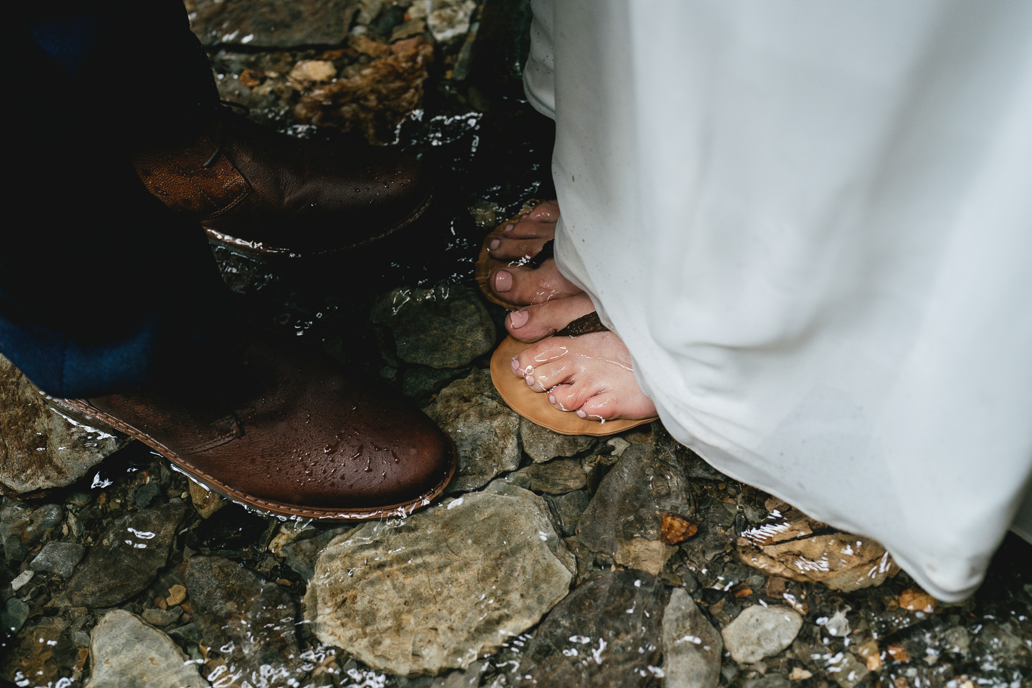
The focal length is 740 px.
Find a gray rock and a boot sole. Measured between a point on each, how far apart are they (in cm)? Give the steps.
Gray rock: pixel (431, 563), depth ≈ 47.6 cm
Boot sole: pixel (231, 493), depth ≈ 49.5 cm
Offset across the image ≈ 14.3 cm
Depth offset = 49.5 − 47.6 = 1.9 cm
Distance = √(offset across the image² + depth offset²) = √(14.3² + 1.9²) = 14.4 cm
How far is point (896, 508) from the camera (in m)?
0.387
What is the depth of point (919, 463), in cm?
37.5
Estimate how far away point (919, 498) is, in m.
0.377
